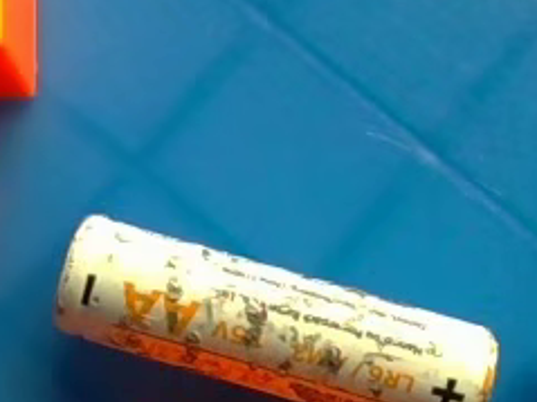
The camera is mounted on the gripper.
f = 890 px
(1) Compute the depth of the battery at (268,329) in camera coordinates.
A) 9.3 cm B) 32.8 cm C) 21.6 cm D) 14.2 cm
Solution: A) 9.3 cm
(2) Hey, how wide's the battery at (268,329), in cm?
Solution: 1.3 cm.
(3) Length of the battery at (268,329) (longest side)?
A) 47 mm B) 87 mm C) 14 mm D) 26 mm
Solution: A) 47 mm
